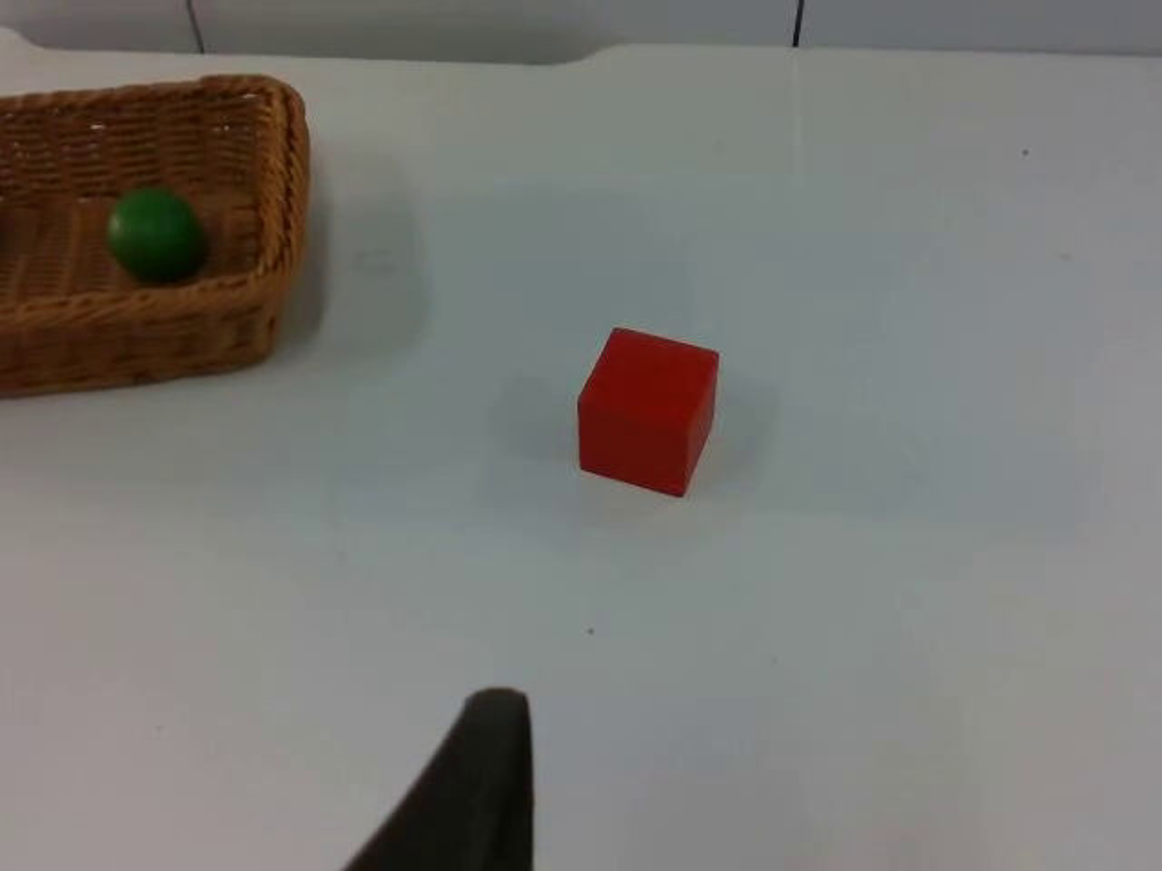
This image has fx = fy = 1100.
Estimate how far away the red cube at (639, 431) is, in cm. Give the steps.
True span ≈ 6.7 cm
Edge pixels: (626, 484), (664, 338)
Apparent span = √((664 - 626)² + (484 - 338)²) = 151 px
Depth = focal length · true span / apparent span = 1100 · 6.7 / 151 = 48.8 cm
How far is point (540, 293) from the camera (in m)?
0.580
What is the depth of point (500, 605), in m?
0.455
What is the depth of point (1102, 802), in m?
0.397
